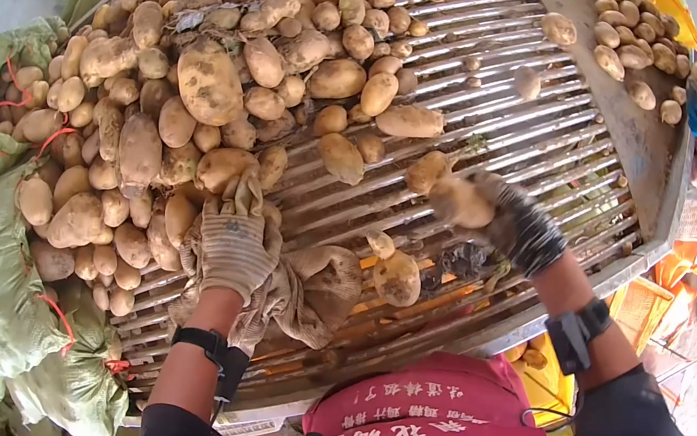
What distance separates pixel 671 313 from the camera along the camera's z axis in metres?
0.949

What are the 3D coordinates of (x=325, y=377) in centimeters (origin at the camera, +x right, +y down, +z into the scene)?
(-4.4, 26.2, 49.7)

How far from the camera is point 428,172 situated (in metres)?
0.433

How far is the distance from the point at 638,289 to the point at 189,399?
1609mm

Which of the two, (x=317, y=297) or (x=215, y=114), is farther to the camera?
(x=317, y=297)

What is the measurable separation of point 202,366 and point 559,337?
0.349 metres

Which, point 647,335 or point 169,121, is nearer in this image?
point 169,121

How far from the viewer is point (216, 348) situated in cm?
30.8

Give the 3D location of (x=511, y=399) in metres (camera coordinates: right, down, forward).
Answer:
(0.191, 0.229, 0.324)

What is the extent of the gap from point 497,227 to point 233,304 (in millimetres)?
328

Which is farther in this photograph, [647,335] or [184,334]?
[647,335]

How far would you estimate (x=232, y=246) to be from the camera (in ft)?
1.264

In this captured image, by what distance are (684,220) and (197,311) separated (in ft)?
5.819

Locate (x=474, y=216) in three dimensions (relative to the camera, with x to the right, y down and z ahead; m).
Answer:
(0.141, -0.001, 0.352)

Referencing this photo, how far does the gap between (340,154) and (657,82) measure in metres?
0.731

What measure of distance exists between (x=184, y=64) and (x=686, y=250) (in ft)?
6.579

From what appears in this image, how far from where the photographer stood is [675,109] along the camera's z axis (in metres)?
0.392

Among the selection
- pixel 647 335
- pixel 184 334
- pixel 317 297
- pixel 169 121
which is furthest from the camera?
pixel 647 335

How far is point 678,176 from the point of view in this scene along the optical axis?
0.385m

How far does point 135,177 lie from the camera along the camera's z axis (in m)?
0.369

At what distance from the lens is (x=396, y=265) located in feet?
1.393

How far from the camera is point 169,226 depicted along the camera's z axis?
41.8 cm

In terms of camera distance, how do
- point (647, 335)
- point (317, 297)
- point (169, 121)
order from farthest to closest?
point (647, 335)
point (317, 297)
point (169, 121)
